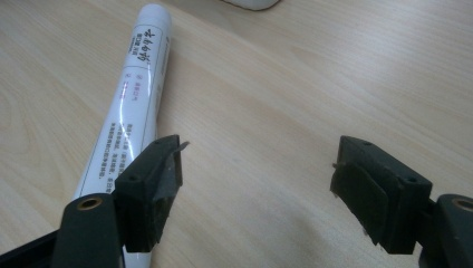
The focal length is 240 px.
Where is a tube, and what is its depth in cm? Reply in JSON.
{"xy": [127, 135], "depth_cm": 13.5}
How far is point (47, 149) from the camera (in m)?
0.160
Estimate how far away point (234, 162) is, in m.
0.151
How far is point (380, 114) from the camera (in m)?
0.169
